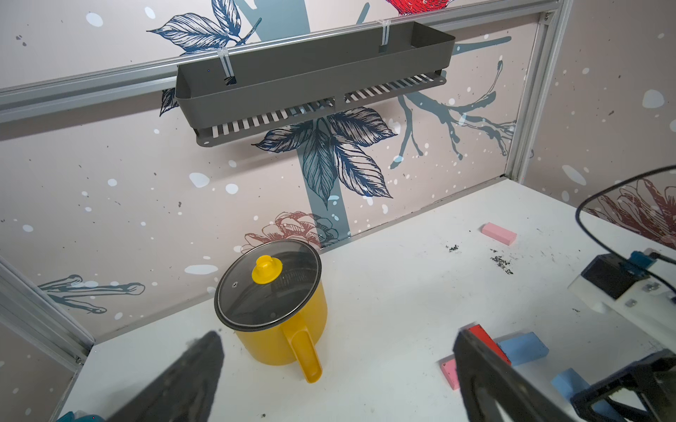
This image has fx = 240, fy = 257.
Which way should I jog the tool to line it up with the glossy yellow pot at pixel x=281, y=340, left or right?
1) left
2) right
1
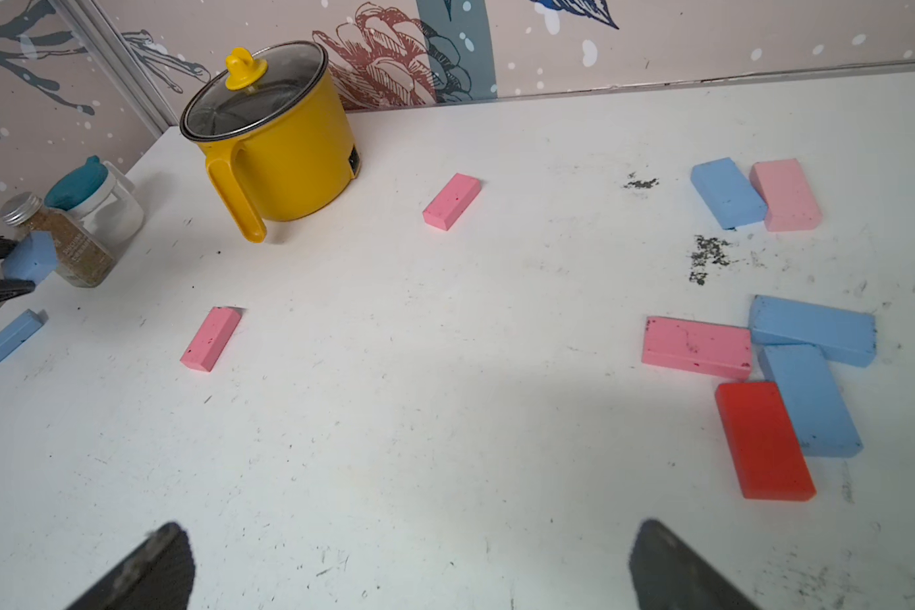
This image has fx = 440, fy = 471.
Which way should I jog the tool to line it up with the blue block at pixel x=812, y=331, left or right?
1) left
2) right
2
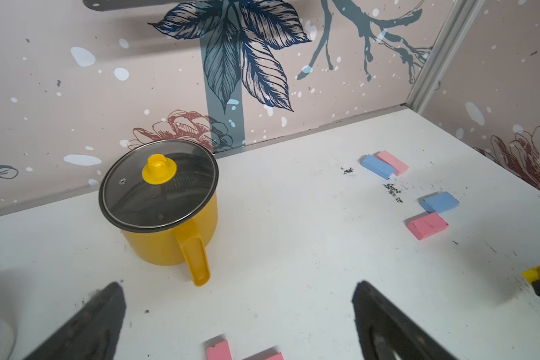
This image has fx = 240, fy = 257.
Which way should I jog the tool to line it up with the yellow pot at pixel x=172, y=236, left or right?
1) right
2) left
2
